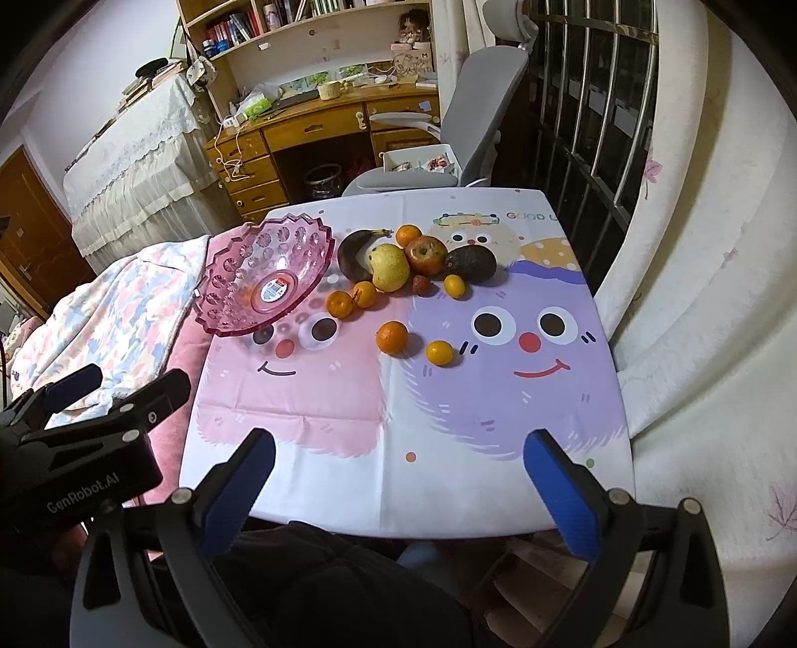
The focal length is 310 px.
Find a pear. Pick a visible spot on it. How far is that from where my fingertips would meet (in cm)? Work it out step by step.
Where the fingertips would meet: pixel (402, 427), depth: about 12.9 cm
Pear: pixel (388, 261), depth: about 43.3 cm
Forward = object depth - fingertip depth = 43.3 - 12.9 = 30.4 cm
Right of the fingertips: about -1.8 cm
Down from the fingertips: about -15.5 cm
Straight-line distance = sqrt(forward^2 + right^2 + down^2) = sqrt(30.4^2 + (-1.8)^2 + (-15.5)^2) = 34.2 cm
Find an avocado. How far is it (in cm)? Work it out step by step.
Pixel: (474, 264)
Edges: (449, 252), (494, 272)
Span in pixels = sqrt((494 - 449)^2 + (272 - 252)^2) = 49 px
Actual span: about 7.5 cm
Depth = focal length * actual span / span in pixels = 310 * 7.5 / 49 = 47.4 cm
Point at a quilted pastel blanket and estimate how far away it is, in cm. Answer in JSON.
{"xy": [156, 291], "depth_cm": 79.0}
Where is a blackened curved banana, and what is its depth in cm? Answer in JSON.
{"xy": [352, 243], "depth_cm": 52.3}
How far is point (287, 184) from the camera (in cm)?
139.4
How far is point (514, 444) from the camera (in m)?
0.343
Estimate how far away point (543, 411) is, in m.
0.357
